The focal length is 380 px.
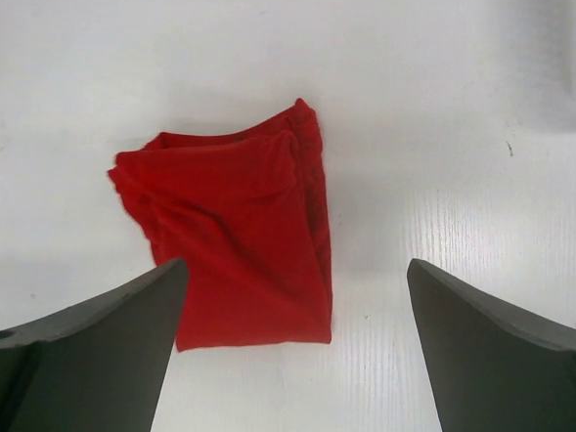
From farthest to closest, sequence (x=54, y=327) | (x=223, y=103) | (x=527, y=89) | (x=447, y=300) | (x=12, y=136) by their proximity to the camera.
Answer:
(x=12, y=136) > (x=223, y=103) > (x=527, y=89) > (x=447, y=300) > (x=54, y=327)

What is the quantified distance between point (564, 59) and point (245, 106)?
290mm

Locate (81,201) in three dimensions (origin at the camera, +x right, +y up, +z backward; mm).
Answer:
(-231, 16, -431)

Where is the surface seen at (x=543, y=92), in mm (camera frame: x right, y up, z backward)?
(226, 109, -331)

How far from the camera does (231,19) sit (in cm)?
39.2

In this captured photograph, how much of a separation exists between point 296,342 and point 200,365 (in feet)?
0.355

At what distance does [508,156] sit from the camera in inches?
13.28

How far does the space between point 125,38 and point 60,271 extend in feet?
0.884

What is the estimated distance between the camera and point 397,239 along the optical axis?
1.173 feet

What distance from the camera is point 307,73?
375mm

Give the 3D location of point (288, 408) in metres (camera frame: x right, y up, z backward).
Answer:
(0.000, -0.196, -0.382)

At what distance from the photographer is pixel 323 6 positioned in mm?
373

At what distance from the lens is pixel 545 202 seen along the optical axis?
332 mm

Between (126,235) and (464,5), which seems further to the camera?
(126,235)

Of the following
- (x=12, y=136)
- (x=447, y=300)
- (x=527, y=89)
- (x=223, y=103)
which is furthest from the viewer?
(x=12, y=136)

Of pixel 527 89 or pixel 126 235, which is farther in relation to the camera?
pixel 126 235

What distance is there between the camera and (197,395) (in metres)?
0.403

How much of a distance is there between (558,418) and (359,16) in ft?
1.241

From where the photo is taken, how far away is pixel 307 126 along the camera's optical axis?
14.05 inches

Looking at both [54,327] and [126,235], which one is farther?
[126,235]

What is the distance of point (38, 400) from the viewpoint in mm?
67

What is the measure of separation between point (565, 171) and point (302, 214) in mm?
235

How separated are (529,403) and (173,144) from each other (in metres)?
0.378
